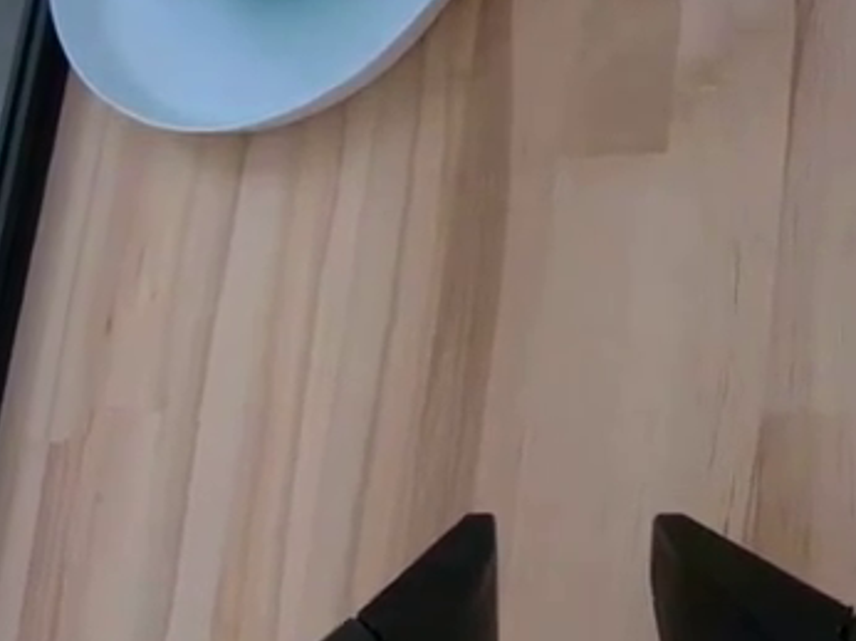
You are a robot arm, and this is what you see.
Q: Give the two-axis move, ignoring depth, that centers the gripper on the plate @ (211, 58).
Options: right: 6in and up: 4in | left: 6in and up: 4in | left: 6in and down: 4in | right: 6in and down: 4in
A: left: 6in and up: 4in
